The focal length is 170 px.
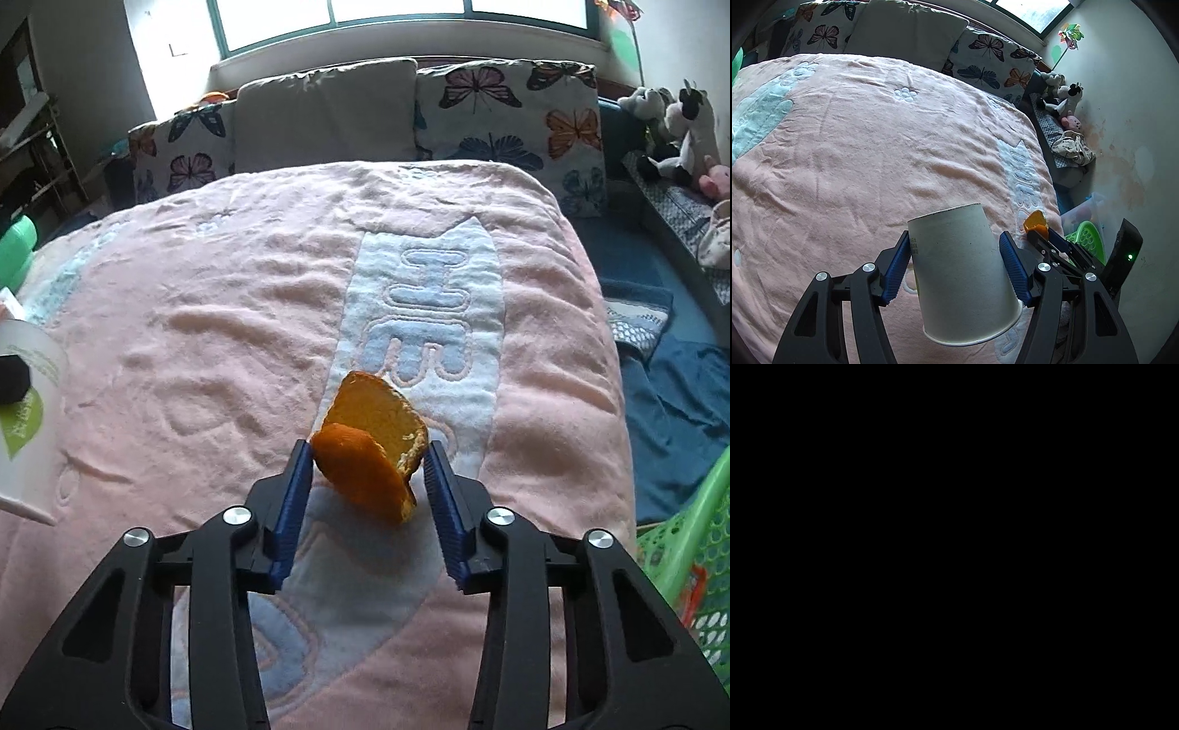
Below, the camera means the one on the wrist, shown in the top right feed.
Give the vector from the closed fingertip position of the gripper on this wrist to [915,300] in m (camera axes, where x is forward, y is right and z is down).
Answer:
(0.009, -0.038, 0.072)

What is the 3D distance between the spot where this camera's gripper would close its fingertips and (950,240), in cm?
3.8

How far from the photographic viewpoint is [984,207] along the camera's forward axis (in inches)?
8.85

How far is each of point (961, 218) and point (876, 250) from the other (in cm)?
10.0

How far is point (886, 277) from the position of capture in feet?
0.231

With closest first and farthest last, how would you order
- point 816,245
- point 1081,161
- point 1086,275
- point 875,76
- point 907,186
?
1. point 1086,275
2. point 816,245
3. point 907,186
4. point 875,76
5. point 1081,161

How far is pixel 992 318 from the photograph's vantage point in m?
0.074

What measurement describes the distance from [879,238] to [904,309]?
74 mm

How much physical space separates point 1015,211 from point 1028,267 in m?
0.182

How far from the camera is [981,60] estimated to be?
2.476 feet

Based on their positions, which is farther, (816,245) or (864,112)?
(864,112)

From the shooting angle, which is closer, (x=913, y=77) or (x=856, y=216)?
(x=856, y=216)

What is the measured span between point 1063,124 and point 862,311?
125.3cm

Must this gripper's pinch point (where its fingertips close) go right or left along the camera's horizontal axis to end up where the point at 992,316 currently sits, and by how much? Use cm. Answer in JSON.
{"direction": "right", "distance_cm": 2.1}

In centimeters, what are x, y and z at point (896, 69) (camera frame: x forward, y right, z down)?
(27.7, -12.1, -25.1)

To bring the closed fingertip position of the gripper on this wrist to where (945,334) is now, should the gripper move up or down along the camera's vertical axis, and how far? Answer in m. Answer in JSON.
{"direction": "down", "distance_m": 0.049}

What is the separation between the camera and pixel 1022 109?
112.2cm

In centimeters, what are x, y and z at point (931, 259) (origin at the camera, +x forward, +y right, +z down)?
(9.2, -1.3, 3.9)

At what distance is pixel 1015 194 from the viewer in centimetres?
26.8

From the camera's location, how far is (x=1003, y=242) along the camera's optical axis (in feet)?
0.348

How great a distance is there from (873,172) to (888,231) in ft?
0.224

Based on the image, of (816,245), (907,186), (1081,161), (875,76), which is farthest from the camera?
(1081,161)

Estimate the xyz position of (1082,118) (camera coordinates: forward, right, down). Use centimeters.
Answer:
(91.0, 92.0, -52.4)

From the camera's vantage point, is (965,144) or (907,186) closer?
(907,186)

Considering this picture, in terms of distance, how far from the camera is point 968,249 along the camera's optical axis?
92mm

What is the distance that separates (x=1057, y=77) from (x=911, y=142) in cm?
132.0

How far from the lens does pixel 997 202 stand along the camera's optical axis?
0.239 metres
